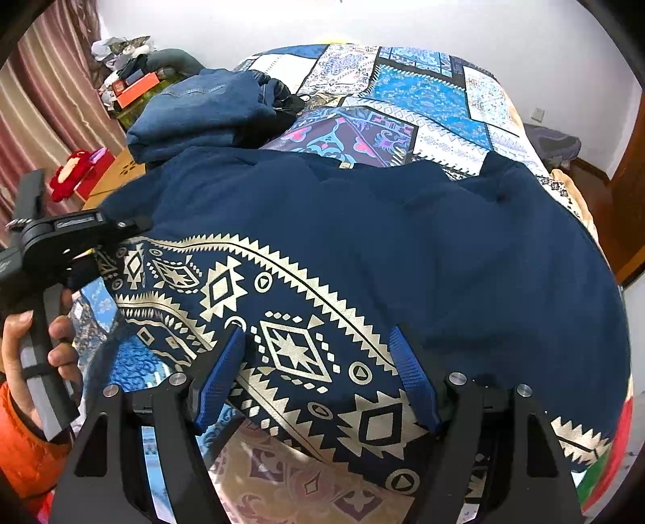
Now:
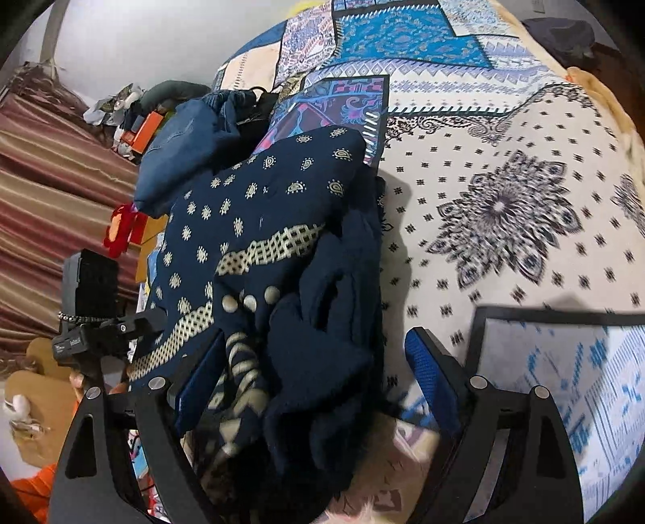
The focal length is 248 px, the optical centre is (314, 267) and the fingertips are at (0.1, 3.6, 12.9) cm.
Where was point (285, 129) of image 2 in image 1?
[319, 130]
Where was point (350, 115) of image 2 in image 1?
[382, 143]
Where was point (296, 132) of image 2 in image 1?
[330, 137]
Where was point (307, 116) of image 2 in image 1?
[344, 129]
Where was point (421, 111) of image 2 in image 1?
[438, 163]
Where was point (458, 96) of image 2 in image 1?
[467, 162]
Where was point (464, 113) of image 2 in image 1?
[469, 176]
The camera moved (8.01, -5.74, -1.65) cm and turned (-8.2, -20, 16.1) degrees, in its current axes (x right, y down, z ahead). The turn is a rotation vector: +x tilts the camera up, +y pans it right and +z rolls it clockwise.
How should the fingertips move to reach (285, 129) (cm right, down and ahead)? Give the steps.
In image 1: (319, 130)
Lens distortion: large, but it mostly cancels out here
With the camera's turn undone = (319, 130) rotated by (8.2, 20, -16.1) degrees = (363, 64)
Shift in x = 363 - 285 = 78 px
Pixels from centre = 363 - 314 = 49 px
Depth = (focal length * move right - pixels from centre * move ahead) / shift = (248 * 8.01 - 49 * (-1.65)) / 78 = (1986.48 - (-80.85)) / 78 = 2067.33 / 78 = 26.5 cm
Right of the camera ≈ -3.6 cm
Down from the camera ≈ -16.7 cm
Offset = (right, down, depth) - fingertips = (-3.6, -16.7, 26.5) - (0.1, 3.6, 12.9) = (-3.7, -20.3, 13.6) cm
If I closed now, would that point be between the fingertips? no
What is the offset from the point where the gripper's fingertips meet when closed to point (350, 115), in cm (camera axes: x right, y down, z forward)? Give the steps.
In image 1: (382, 143)
Lens distortion: large, but it mostly cancels out here
With the camera's turn undone = (382, 143) rotated by (8.2, 20, -16.1) degrees = (445, 37)
Shift in x = 445 - 350 = 95 px
Pixels from centre = 445 - 314 = 131 px
Depth = (focal length * move right - pixels from centre * move ahead) / shift = (248 * 8.01 - 131 * (-1.65)) / 95 = (1986.48 - (-216.15)) / 95 = 2202.63 / 95 = 23.2 cm
Right of the camera ≈ 3.9 cm
Down from the camera ≈ -16.5 cm
Offset = (right, down, depth) - fingertips = (3.9, -16.5, 23.2) - (0.1, 3.6, 12.9) = (3.8, -20.1, 10.3) cm
If I closed now, would that point be between the fingertips? no
